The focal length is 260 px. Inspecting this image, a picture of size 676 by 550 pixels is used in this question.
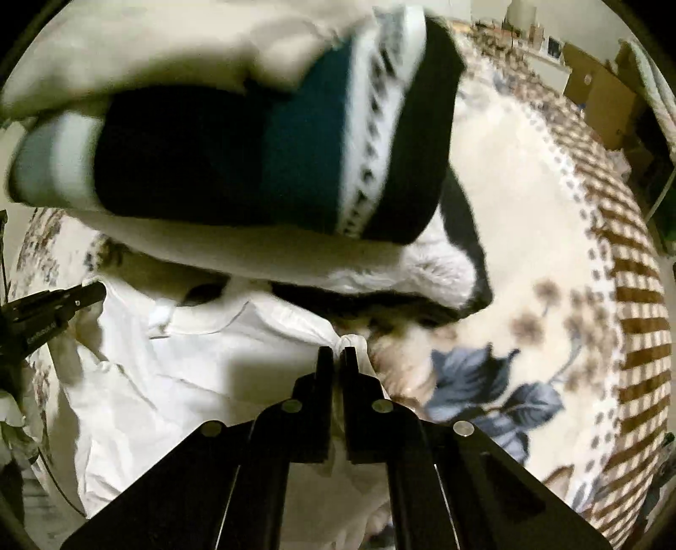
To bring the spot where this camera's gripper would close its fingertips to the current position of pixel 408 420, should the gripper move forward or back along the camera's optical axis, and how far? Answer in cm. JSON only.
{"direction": "back", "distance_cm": 5.9}

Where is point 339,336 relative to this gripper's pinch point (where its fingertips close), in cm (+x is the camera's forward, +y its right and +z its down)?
(4.4, 0.1, -0.5)

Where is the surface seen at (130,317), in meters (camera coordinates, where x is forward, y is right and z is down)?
(0.207, -0.214, 0.029)

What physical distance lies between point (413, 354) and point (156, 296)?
0.235 meters

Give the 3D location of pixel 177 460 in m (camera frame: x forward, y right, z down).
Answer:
(0.050, -0.044, 0.047)

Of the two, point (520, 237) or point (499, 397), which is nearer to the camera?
point (499, 397)

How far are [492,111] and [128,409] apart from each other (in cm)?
59.1

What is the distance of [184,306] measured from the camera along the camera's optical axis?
196mm

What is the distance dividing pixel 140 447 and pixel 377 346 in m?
0.240

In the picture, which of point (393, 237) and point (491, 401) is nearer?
point (393, 237)

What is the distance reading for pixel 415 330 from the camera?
17.0 centimetres

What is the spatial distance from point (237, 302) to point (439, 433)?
0.468ft

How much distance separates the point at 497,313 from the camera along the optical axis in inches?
6.42

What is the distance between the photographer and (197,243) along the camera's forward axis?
0.388 feet

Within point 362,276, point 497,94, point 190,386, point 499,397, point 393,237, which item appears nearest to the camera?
point 393,237

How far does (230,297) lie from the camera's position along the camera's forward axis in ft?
0.559

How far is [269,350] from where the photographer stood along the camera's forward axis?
165mm

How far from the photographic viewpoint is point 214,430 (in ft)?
0.209

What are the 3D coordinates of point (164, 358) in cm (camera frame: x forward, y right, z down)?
(18.1, -14.6, 5.9)

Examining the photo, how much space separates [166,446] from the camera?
160 millimetres

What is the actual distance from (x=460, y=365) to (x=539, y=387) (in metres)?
0.070

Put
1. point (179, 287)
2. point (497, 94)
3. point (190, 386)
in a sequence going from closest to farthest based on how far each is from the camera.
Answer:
point (190, 386), point (179, 287), point (497, 94)

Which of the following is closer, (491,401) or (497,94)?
(491,401)

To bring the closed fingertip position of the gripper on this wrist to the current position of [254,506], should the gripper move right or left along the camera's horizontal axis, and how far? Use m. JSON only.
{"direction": "left", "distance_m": 0.020}

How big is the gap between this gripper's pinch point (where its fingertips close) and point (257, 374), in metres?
0.067

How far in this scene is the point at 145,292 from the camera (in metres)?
0.216

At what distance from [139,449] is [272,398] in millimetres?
165
